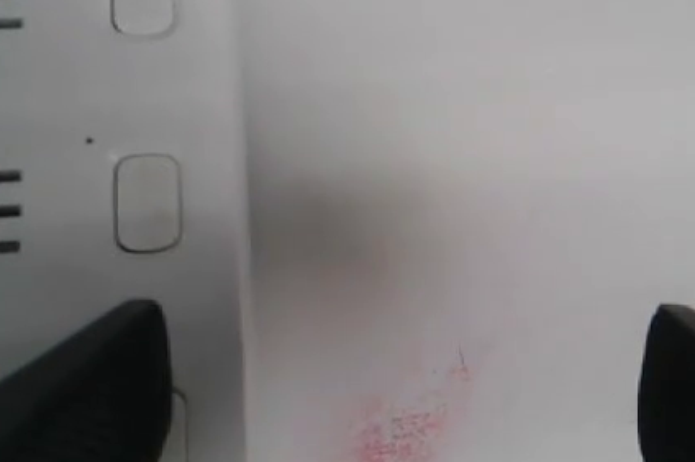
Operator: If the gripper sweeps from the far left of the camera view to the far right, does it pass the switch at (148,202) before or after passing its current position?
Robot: before
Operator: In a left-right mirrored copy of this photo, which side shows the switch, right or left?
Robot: right
